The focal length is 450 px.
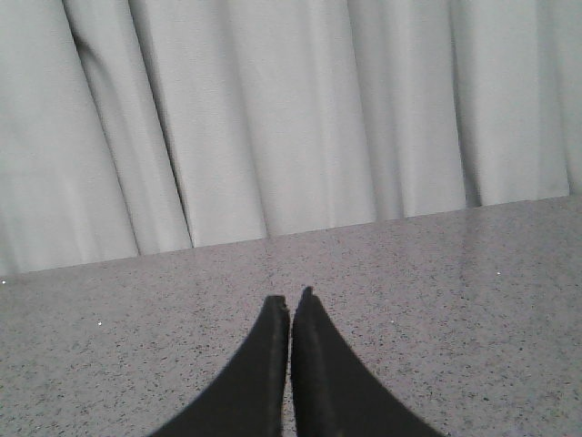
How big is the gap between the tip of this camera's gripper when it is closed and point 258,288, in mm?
376

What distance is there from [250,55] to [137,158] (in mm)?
198

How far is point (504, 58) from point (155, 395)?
1.849ft

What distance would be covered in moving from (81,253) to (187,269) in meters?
0.164

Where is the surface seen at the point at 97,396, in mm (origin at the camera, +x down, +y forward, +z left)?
(150, 346, 148)

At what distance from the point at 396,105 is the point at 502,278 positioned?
26.2 cm

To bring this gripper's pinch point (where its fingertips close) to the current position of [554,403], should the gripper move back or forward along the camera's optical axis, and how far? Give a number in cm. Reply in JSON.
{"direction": "forward", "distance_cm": 17.2}

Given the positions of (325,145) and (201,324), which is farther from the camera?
(325,145)

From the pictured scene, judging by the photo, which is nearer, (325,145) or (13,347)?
(13,347)

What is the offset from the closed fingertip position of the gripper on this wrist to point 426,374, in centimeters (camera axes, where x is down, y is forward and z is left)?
(9.3, 21.2, -9.9)

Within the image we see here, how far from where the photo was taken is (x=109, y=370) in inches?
14.80

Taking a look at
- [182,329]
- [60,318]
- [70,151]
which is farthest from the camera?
[70,151]

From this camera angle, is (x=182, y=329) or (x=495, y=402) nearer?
(x=495, y=402)

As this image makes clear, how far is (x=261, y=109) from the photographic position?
605 millimetres

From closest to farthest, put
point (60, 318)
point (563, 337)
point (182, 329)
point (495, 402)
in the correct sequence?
point (495, 402)
point (563, 337)
point (182, 329)
point (60, 318)

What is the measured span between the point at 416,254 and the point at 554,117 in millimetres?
292

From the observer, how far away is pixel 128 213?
607 millimetres

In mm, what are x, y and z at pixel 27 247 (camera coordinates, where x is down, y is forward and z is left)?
(63, 606, 353)

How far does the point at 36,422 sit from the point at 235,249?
307 millimetres

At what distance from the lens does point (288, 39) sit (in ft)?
1.899

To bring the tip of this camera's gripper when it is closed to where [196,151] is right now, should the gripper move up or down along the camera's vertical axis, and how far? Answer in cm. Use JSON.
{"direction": "up", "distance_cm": 9.6}

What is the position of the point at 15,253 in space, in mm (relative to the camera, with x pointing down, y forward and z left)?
(71, 608, 371)

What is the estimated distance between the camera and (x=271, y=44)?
1.910 feet

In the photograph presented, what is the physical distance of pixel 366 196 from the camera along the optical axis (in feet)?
2.057

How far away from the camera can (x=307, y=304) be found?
105 millimetres

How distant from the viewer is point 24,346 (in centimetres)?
42.7

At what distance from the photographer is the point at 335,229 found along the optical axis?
0.628 meters
